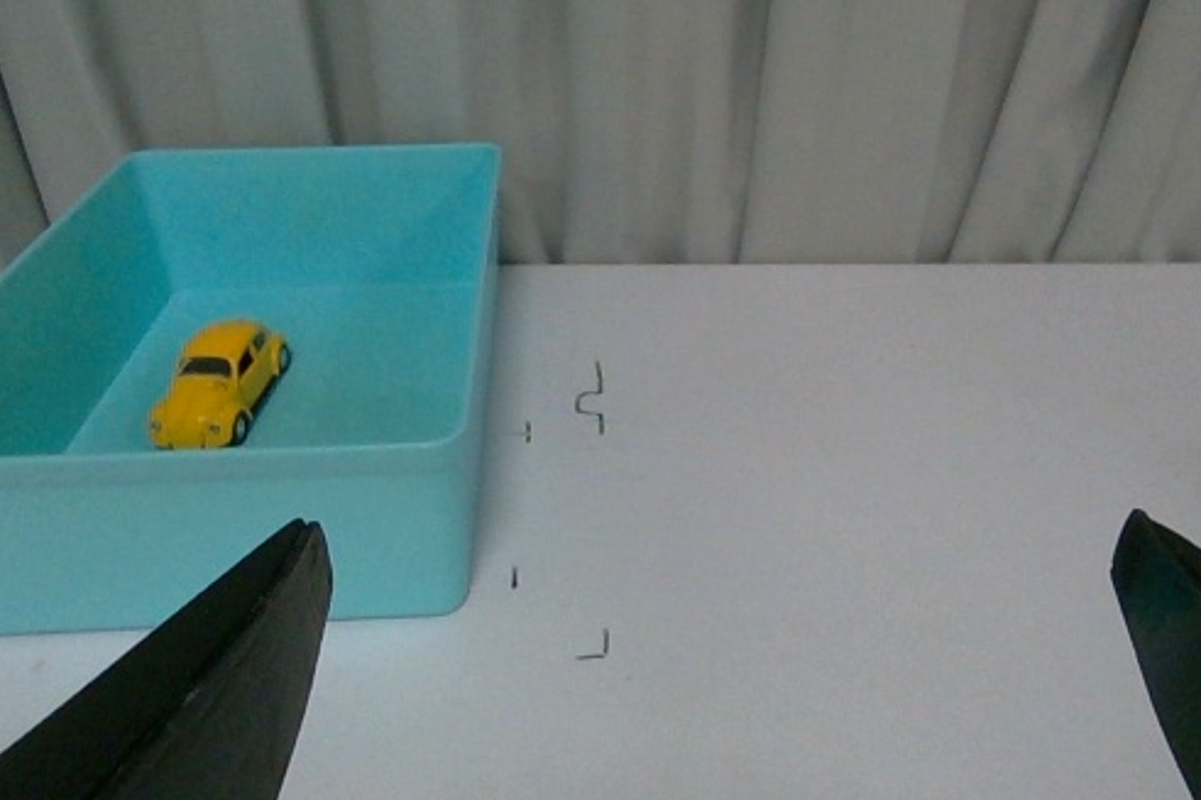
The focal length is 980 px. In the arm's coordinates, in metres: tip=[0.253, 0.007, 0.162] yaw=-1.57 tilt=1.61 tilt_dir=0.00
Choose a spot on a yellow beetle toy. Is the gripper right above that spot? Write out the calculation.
Yellow beetle toy: pixel (218, 385)
Spot straight below the gripper: below the picture
Gap right in the picture: about -0.204 m
Gap up in the picture: about 0.340 m
Picture right, in the arm's axes = (cos(yaw), sin(yaw)) = (cos(-1.57), sin(-1.57)) = (0.001, -1.000)
Picture up, in the arm's axes = (-sin(yaw), cos(yaw)) = (1.000, 0.001)
Move = gap right * picture right + gap up * picture up = -0.204 * (0.001, -1.000) + 0.340 * (1.000, 0.001) = (0.340, 0.204) m
New position = tip + move = (0.253, 0.007) + (0.340, 0.204) = (0.593, 0.211) m
Distance to move = sqrt(0.340^2 + 0.204^2) = 0.397 m
Lined up (within 0.02 m)? 0.397 >= 0.02, so no
